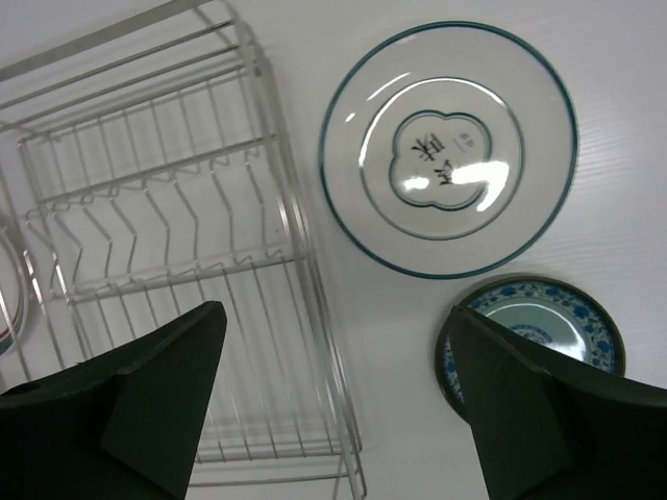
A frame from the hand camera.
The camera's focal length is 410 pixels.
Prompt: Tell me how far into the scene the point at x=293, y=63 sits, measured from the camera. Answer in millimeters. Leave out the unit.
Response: 355

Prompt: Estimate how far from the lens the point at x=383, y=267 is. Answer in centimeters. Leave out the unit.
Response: 37.2

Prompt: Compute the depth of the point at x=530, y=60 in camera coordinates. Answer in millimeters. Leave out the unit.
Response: 317

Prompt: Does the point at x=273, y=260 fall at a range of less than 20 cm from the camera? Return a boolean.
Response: false

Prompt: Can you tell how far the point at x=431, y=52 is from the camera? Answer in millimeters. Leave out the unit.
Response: 331

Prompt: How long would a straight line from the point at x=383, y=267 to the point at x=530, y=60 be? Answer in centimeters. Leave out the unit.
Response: 20.4

